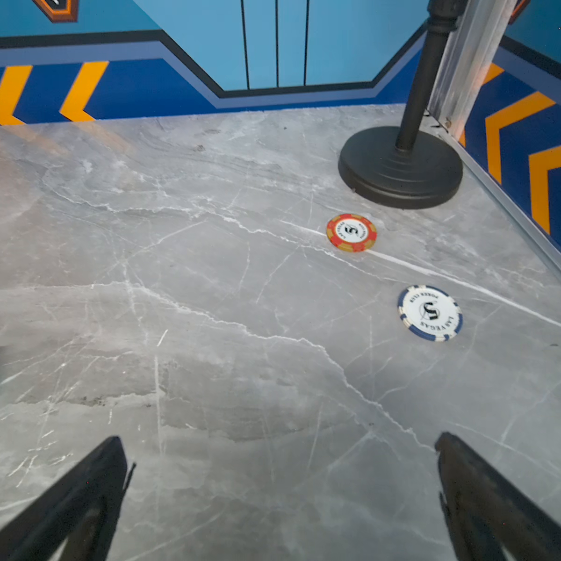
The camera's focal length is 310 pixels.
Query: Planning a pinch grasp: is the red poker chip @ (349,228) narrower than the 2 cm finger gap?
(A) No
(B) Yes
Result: A
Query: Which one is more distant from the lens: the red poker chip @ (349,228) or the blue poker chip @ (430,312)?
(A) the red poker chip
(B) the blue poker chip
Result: A
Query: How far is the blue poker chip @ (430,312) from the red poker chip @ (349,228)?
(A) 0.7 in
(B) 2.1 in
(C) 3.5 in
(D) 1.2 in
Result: C
